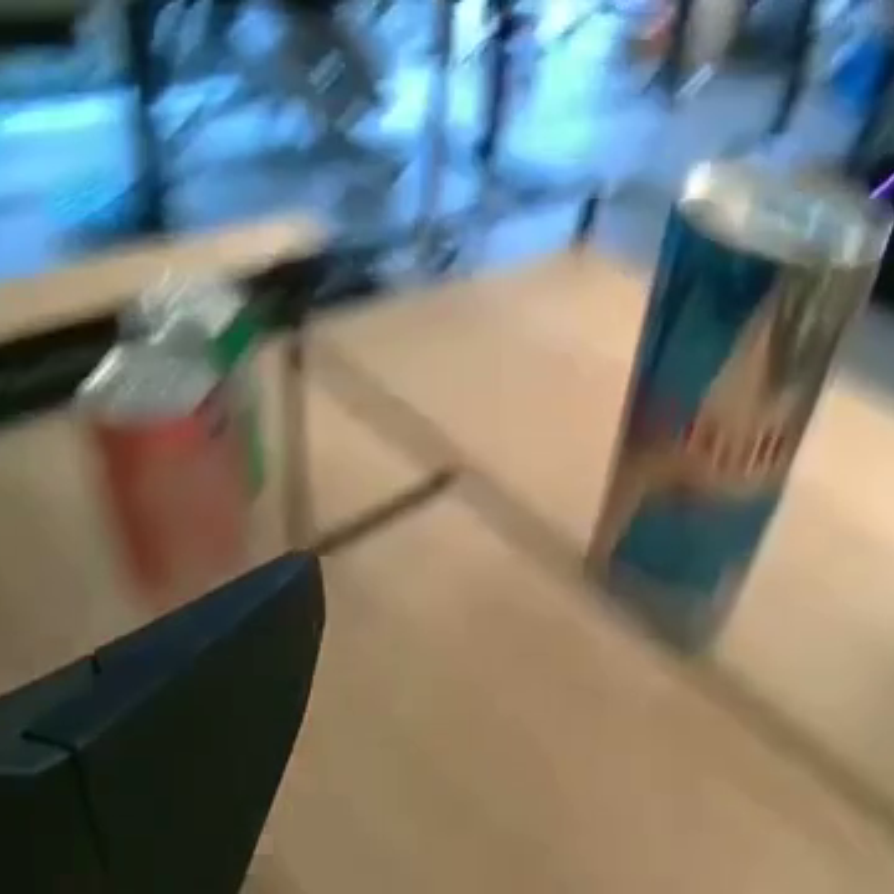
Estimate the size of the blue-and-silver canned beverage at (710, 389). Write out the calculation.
Real span: about 13.7 cm
Edge pixels: (622, 597), (803, 175)
Span in pixels = sqrt((803 - 622)^2 + (597 - 175)^2) = 459 px
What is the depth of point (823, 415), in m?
0.374
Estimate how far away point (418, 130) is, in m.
3.382
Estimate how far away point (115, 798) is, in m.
0.063
